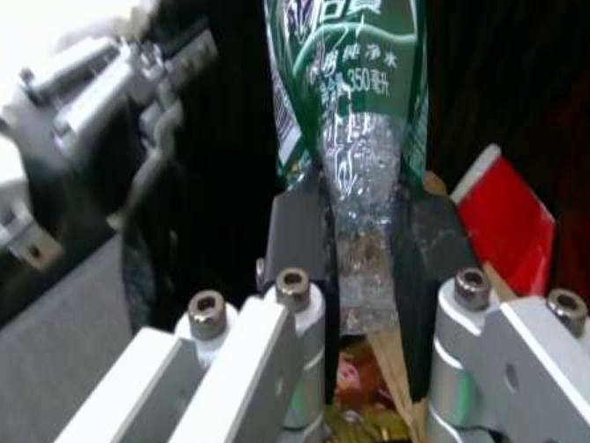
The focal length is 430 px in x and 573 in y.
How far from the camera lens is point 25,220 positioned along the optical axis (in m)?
0.18

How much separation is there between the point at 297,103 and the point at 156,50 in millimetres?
116

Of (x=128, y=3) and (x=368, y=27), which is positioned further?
(x=128, y=3)

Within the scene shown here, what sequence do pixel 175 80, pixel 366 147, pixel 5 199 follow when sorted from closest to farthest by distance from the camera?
pixel 366 147, pixel 5 199, pixel 175 80

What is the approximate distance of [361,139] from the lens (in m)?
0.12

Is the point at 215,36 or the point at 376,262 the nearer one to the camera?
the point at 376,262

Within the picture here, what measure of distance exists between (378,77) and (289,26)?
0.103 feet

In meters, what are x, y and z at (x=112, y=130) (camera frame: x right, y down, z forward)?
(-0.082, -0.031, 0.197)

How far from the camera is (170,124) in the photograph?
0.22 m

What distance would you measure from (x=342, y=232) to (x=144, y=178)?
0.14m

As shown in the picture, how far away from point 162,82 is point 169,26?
29 millimetres

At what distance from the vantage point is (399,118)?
4.74 inches

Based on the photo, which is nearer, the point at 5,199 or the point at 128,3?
the point at 5,199

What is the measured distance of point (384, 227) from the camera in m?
0.12

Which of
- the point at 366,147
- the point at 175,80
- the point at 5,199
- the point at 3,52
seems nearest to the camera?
the point at 366,147

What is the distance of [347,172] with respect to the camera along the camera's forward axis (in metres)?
0.12

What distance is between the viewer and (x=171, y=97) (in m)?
0.22

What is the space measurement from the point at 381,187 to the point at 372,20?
0.04 metres

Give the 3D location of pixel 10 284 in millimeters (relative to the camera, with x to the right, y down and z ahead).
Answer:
(-125, 20, 196)

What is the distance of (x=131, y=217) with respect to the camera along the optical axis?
0.728ft

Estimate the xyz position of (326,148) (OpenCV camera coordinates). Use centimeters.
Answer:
(0.9, -1.5, 12.1)

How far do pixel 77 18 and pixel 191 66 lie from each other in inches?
14.90

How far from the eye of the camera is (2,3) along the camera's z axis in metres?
0.50
